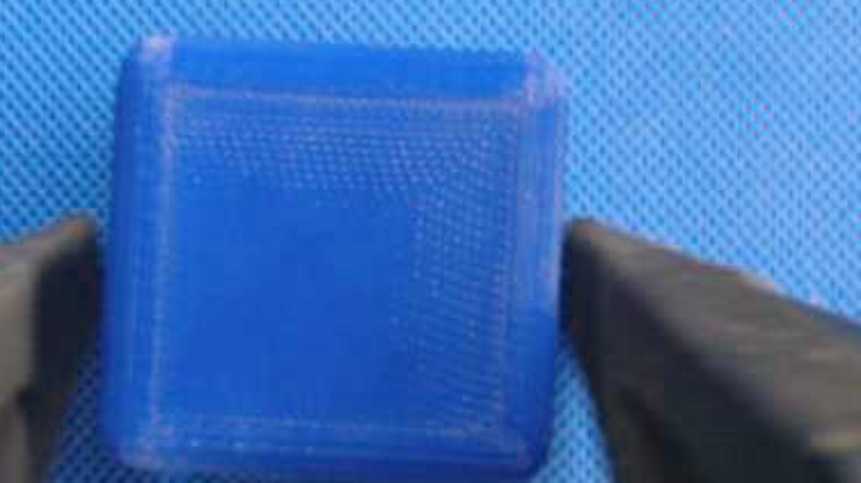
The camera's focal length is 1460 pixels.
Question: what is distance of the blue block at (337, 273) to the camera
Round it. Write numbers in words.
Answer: fourteen centimetres

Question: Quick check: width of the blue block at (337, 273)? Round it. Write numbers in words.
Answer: four centimetres

